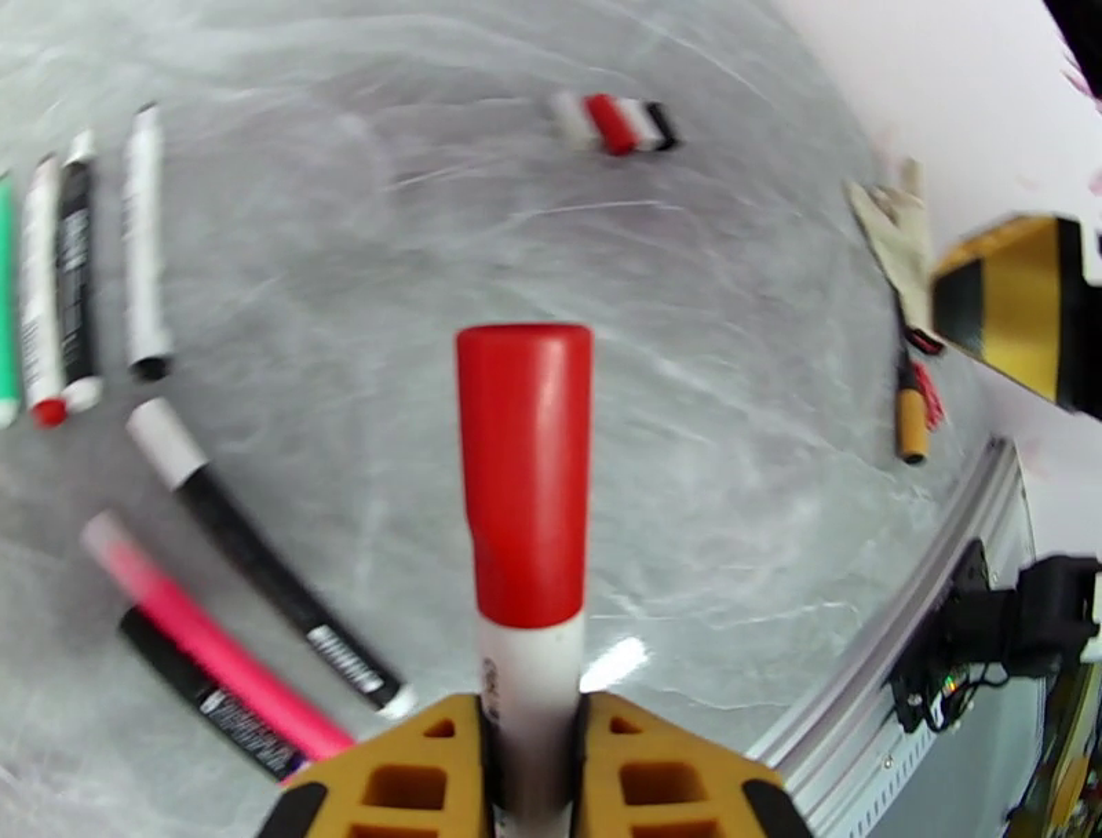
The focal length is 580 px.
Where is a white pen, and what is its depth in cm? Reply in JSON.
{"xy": [146, 332], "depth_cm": 17.0}
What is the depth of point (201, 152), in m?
0.20
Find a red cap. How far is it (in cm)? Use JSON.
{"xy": [525, 376], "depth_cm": 6.4}
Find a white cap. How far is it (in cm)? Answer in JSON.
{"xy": [154, 426], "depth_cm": 16.7}
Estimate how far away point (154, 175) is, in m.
0.18
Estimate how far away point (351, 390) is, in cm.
21.5
